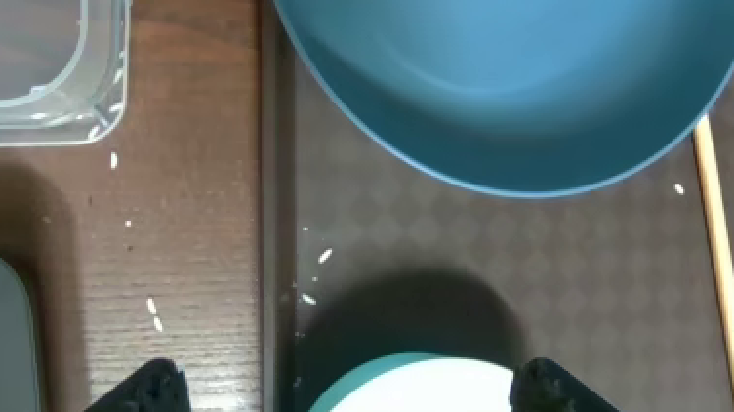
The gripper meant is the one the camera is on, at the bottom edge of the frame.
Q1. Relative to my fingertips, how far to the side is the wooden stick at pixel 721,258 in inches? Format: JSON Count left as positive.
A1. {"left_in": -7.1}

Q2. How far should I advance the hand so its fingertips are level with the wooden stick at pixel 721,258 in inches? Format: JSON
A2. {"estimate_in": 7.2}

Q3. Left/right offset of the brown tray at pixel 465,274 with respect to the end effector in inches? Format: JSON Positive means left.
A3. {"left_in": -2.1}

